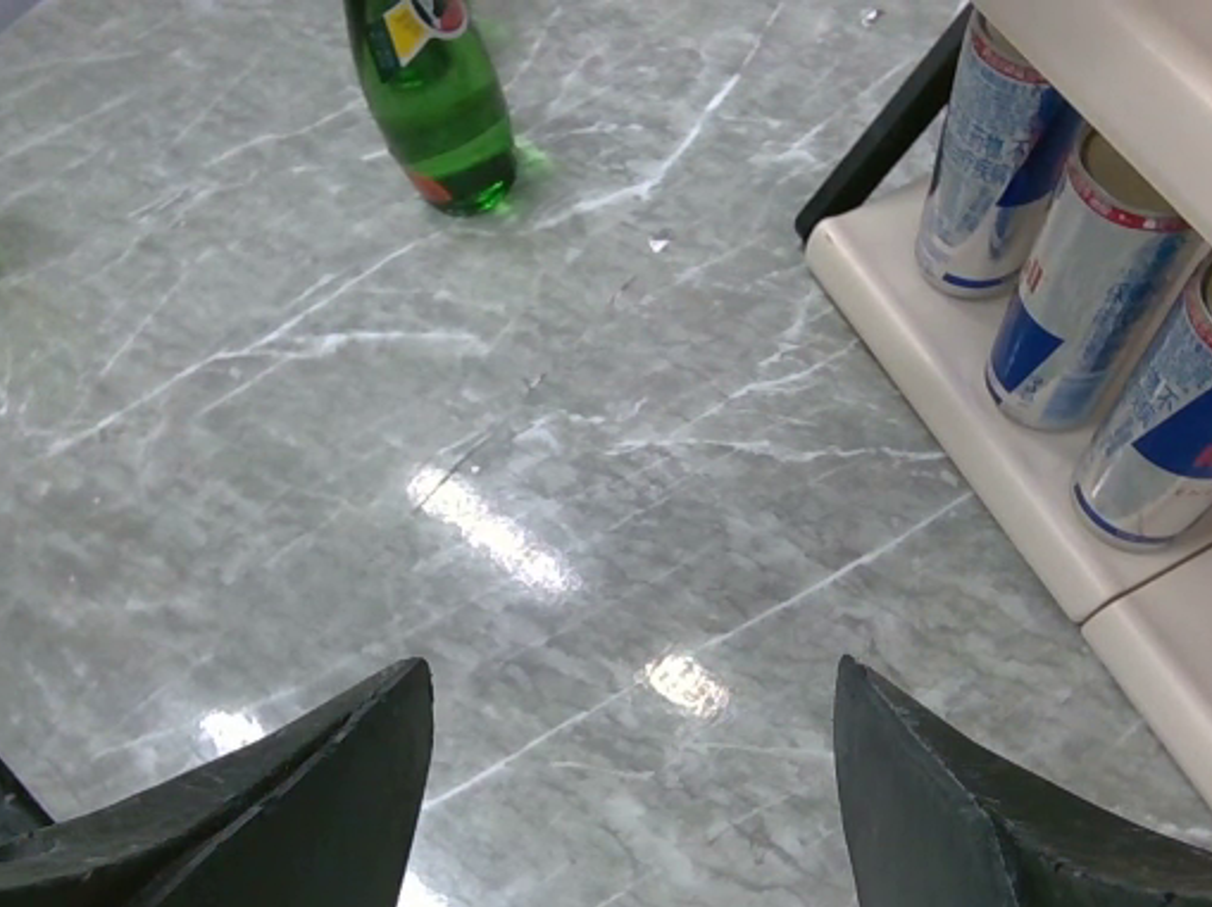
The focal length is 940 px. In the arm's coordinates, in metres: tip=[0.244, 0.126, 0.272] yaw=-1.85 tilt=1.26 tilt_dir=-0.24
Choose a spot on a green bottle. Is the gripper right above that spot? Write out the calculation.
Green bottle: pixel (429, 77)
Where the gripper would land: (736, 844)
Offset right in the image ~ -0.131 m
Offset up in the image ~ 0.347 m
Image right, in the arm's axes = (cos(yaw), sin(yaw)) = (cos(-1.85), sin(-1.85)) = (-0.276, -0.961)
Image up, in the arm's axes = (-sin(yaw), cos(yaw)) = (0.961, -0.276)
Move = offset right * image right + offset up * image up = -0.131 * (-0.276, -0.961) + 0.347 * (0.961, -0.276) = (0.370, 0.030) m
New position = tip + move = (0.244, 0.126) + (0.370, 0.030) = (0.614, 0.156) m
Distance to move = sqrt(0.370**2 + 0.030**2) = 0.371 m
Lined up (within 0.02 m)? 0.371 >= 0.02, so no
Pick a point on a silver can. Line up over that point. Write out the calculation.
Silver can: pixel (1010, 124)
Where the gripper would land: (736, 844)
Offset right in the image ~ 0.119 m
Offset up in the image ~ 0.246 m
Image right, in the arm's axes = (cos(yaw), sin(yaw)) = (cos(-1.85), sin(-1.85)) = (-0.276, -0.961)
Image up, in the arm's axes = (-sin(yaw), cos(yaw)) = (0.961, -0.276)
Move = offset right * image right + offset up * image up = 0.119 * (-0.276, -0.961) + 0.246 * (0.961, -0.276) = (0.204, -0.182) m
New position = tip + move = (0.244, 0.126) + (0.204, -0.182) = (0.448, -0.056) m
Distance to move = sqrt(0.204**2 + (-0.182)**2) = 0.273 m
Lined up before the move (within 0.02 m)? 0.273 >= 0.02, so no
